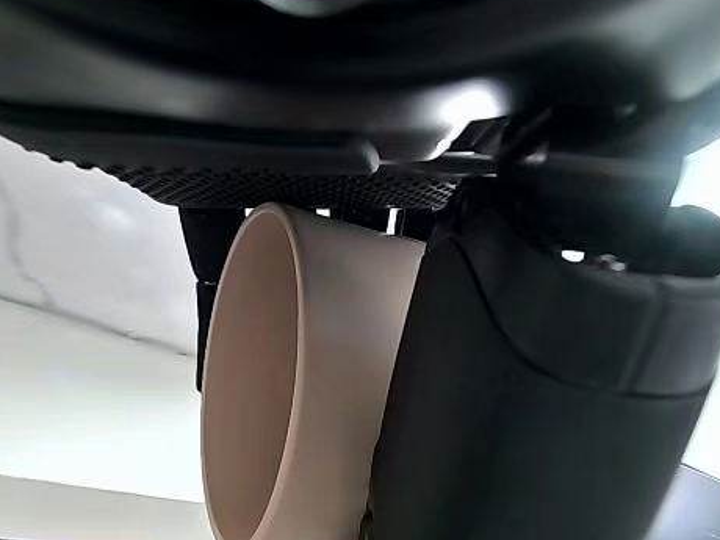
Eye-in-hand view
pixel (439, 351) distance from lens = 0.072 m
proximity winner pixel (288, 218) vs pixel (572, 500) = pixel (572, 500)
camera range to pixel (529, 54) = 0.051 m
pixel (589, 351) camera depth = 0.062 m
